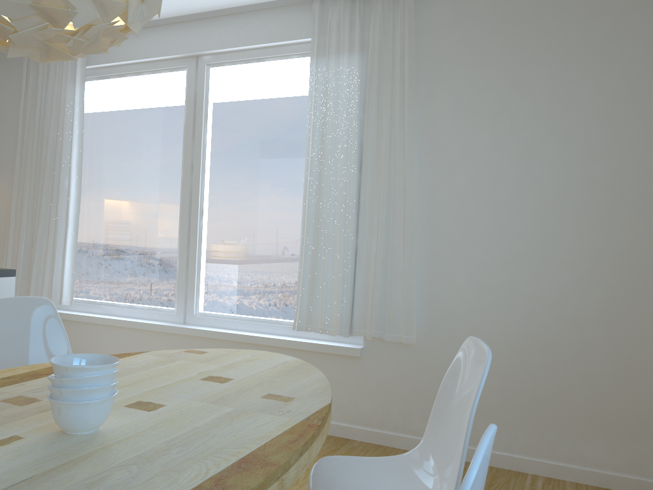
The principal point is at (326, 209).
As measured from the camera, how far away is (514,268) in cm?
304

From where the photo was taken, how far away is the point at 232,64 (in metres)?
3.96

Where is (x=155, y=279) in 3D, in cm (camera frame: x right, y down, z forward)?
(-125, 52, 414)

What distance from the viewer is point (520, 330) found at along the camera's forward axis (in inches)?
118

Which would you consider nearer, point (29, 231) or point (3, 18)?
point (3, 18)

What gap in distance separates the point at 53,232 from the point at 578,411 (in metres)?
3.78

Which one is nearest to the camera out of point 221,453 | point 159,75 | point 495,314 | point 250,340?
point 221,453

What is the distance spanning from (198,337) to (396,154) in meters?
1.84

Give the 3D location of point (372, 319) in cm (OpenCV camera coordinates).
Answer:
(26, 63, 320)

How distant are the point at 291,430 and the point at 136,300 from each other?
3167 mm

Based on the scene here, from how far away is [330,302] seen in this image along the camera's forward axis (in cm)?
334

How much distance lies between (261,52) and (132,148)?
1.28 meters

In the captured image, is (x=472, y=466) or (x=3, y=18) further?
(x=3, y=18)

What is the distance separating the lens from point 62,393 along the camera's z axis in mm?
1236

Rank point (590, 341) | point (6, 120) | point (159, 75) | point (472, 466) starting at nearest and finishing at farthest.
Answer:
1. point (472, 466)
2. point (590, 341)
3. point (159, 75)
4. point (6, 120)

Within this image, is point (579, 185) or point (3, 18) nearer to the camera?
point (3, 18)

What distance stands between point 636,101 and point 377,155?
4.49 feet

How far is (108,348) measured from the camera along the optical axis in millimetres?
4168

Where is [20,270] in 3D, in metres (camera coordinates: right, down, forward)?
(-2.41, 0.48, 4.46)

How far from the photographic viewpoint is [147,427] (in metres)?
1.32

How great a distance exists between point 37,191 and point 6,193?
1.58ft

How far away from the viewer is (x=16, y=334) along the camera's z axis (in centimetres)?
228

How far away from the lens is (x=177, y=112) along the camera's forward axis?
415 cm
